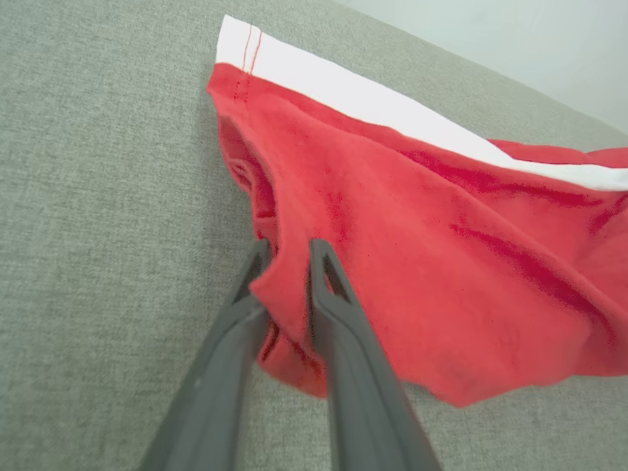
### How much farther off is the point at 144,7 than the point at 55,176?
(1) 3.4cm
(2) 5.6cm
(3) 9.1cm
2

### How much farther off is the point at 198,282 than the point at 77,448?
2.9cm.

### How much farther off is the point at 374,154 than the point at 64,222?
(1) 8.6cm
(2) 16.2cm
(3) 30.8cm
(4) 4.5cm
4

